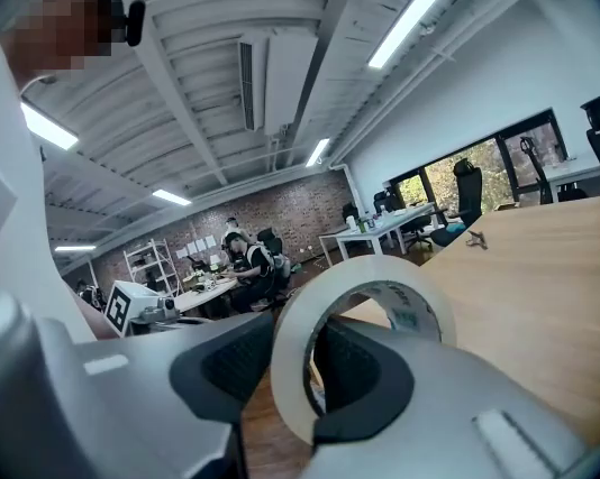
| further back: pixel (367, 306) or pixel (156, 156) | Pixel (156, 156). |
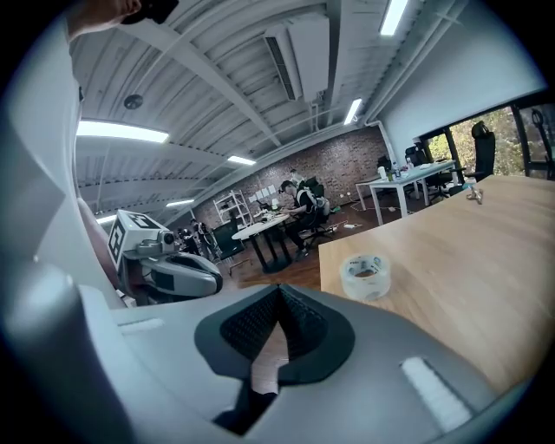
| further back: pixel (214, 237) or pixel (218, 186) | Pixel (218, 186). |
